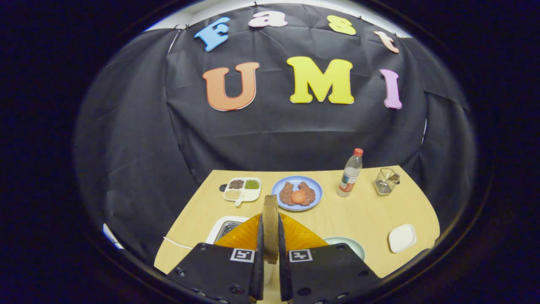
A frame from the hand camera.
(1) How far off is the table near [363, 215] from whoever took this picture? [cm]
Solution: 37.3 cm.
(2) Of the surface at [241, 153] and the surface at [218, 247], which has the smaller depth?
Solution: The surface at [218, 247].
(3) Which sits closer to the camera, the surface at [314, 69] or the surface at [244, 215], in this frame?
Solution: The surface at [244, 215].
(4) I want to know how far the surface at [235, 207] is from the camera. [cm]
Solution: 48.2 cm.
